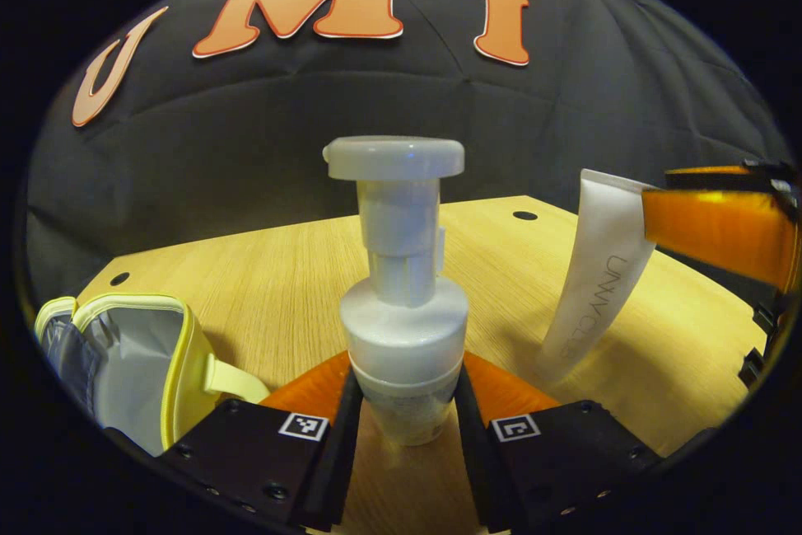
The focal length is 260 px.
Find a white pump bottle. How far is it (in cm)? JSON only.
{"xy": [404, 307], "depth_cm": 8.8}
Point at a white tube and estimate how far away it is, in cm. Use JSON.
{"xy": [613, 249], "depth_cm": 11.2}
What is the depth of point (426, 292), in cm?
8.8
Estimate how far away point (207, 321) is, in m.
0.235
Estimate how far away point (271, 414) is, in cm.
6.2
